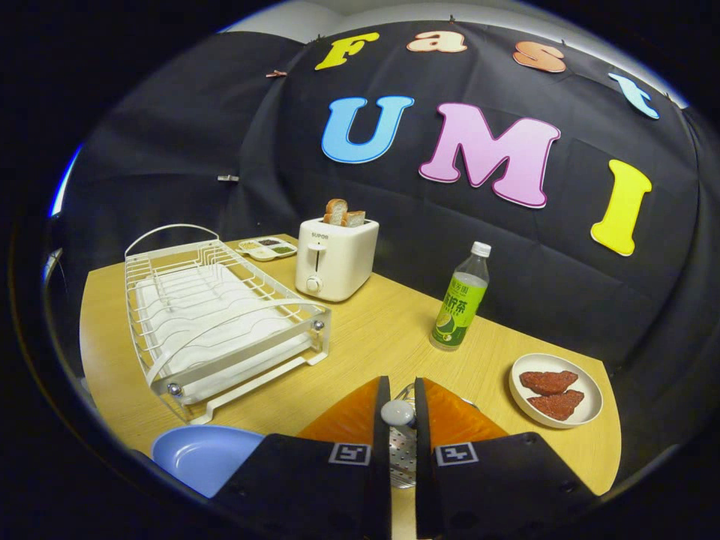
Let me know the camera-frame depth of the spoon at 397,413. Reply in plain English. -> From the lens, the spoon at 397,413 is about 8.8 cm away.
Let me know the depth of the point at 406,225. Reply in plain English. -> From the lens, the point at 406,225 is about 65.0 cm away.
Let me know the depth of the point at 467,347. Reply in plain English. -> From the lens, the point at 467,347 is about 38.2 cm away.
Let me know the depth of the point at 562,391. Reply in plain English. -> From the lens, the point at 562,391 is about 23.5 cm away.
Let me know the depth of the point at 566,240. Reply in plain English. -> From the lens, the point at 566,240 is about 44.2 cm away.
